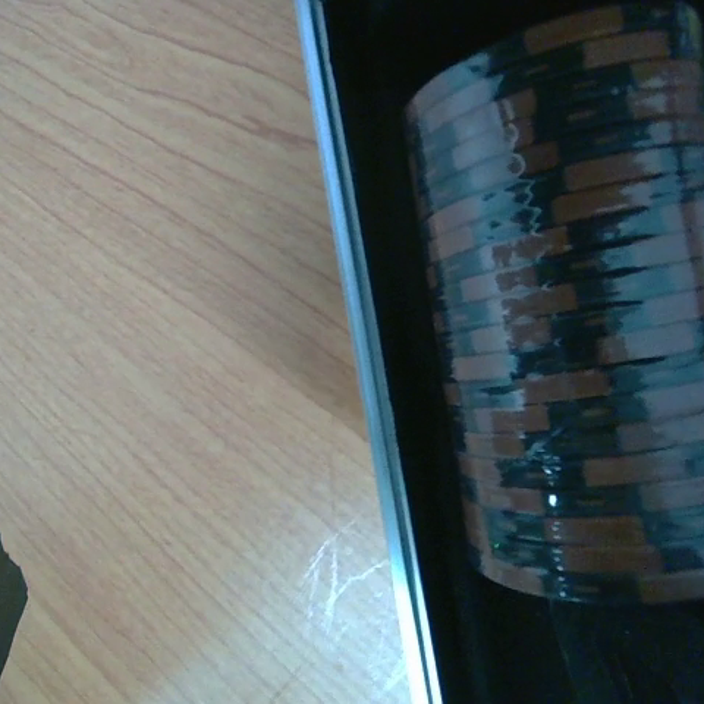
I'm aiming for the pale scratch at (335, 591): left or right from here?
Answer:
Right.
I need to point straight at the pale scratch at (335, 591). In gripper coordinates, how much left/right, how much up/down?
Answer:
1.2 cm right and 3.5 cm down.
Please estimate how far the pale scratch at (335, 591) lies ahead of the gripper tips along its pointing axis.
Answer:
About 2.4 cm.
